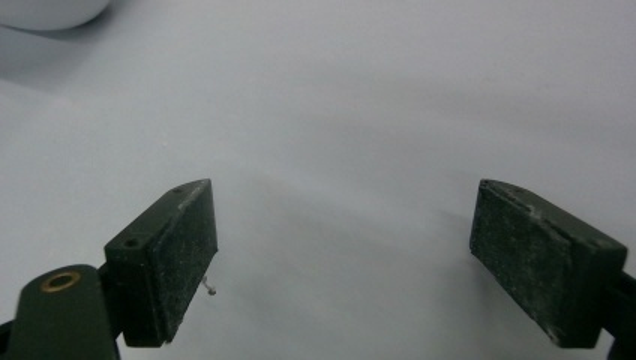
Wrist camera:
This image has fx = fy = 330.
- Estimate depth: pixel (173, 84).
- Approx. 15.9 centimeters
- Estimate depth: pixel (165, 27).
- Approx. 18.2 centimeters
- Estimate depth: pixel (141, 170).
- Approx. 13.8 centimeters
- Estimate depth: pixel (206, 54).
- Approx. 16.5 centimeters
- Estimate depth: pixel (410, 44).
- Approx. 14.4 centimeters
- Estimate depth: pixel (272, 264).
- Approx. 11.0 centimeters
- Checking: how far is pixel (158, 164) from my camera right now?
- Approx. 13.8 centimeters
